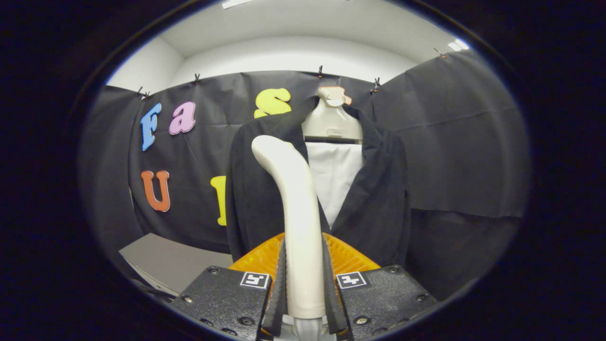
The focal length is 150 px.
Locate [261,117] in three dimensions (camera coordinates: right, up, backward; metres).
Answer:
(-0.096, 0.133, -0.287)

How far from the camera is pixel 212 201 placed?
2.212 ft

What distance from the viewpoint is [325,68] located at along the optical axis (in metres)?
0.737

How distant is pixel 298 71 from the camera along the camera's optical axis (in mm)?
712

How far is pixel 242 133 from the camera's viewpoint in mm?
269

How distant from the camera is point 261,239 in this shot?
0.243 m

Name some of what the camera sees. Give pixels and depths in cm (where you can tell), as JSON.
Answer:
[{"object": "pale hanger form", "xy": [331, 123]}, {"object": "flat grey bench", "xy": [165, 258]}, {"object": "white panel", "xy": [336, 175], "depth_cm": 27.9}, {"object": "dark jacket", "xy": [378, 199], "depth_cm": 28.2}]

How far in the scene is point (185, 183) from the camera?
0.641 meters

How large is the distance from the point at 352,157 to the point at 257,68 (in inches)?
34.59

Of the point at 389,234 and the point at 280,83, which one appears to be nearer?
the point at 389,234

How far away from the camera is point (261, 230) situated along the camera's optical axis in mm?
243

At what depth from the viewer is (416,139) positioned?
50.6 cm

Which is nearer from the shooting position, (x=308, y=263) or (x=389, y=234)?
(x=308, y=263)

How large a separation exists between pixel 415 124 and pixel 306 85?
2.031 feet

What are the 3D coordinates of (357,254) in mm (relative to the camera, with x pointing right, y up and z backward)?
(36, -66, -90)

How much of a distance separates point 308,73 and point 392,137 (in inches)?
29.26

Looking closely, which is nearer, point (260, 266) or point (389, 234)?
point (260, 266)

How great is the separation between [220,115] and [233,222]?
0.676m
